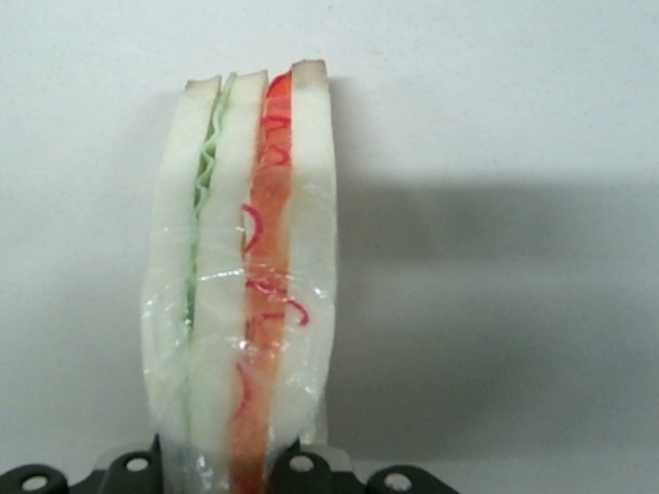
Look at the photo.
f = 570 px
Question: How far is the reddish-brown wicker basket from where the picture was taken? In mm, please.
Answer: I don't see any reddish-brown wicker basket in this image.

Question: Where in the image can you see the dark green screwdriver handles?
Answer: I don't see any dark green screwdriver handles in this image.

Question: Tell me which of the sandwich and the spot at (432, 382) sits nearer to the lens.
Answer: the sandwich

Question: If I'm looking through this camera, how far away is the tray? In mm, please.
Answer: I can't see the tray here.

